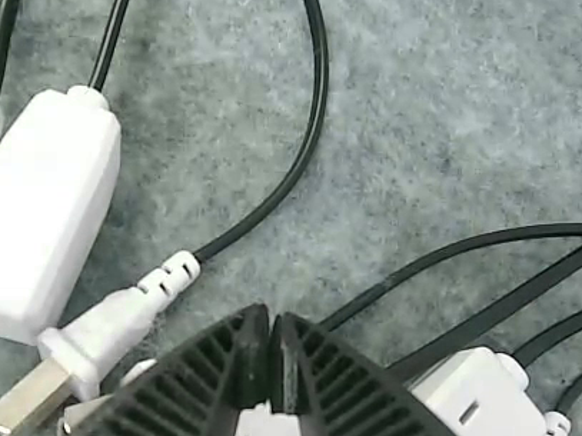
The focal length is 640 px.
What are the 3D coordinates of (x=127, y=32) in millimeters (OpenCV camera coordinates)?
(-44, -50, 177)

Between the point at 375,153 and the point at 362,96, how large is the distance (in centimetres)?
1.8

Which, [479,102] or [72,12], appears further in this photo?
[479,102]

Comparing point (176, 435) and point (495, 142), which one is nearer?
point (176, 435)

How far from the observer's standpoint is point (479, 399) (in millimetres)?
150

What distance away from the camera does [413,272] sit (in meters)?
0.174

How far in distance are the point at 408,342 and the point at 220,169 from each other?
6.8cm

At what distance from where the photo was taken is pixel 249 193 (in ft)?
0.562

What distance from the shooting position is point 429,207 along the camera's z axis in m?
0.183

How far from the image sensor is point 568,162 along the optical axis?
0.200 metres

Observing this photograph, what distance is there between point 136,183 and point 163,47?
40 mm

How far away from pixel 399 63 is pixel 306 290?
0.255 ft

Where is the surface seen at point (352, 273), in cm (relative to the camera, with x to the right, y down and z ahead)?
(1.6, 1.5, 17.2)

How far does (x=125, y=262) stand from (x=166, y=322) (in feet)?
0.058

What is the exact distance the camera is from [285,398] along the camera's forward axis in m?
0.114

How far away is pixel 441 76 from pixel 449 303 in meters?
0.071

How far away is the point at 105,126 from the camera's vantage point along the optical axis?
0.140 metres

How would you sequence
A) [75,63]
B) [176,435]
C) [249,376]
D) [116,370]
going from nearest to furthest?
[176,435] → [249,376] → [116,370] → [75,63]

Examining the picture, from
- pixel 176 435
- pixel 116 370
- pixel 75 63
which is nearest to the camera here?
pixel 176 435

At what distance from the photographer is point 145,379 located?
0.103 m

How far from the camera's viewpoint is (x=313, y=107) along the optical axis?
182 millimetres

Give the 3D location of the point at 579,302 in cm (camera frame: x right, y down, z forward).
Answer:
(8.5, 2.5, 18.6)

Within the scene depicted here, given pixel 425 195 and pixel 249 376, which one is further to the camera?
pixel 425 195
